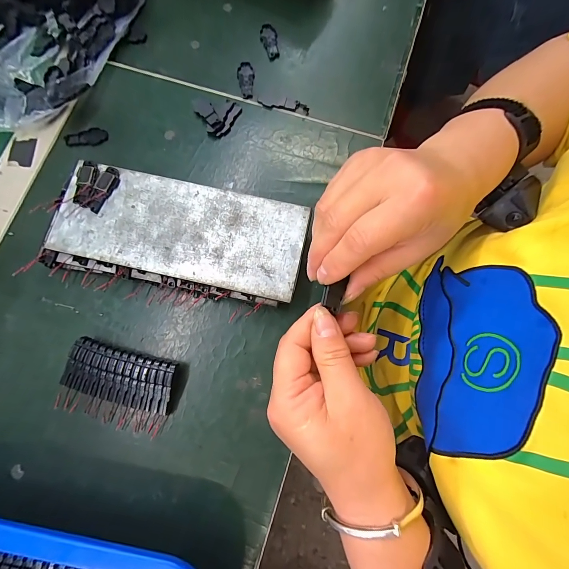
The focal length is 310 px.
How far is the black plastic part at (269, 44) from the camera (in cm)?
31.2
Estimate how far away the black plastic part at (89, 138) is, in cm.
29.0
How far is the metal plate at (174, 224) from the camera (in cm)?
24.3
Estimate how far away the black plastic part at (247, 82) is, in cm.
30.3
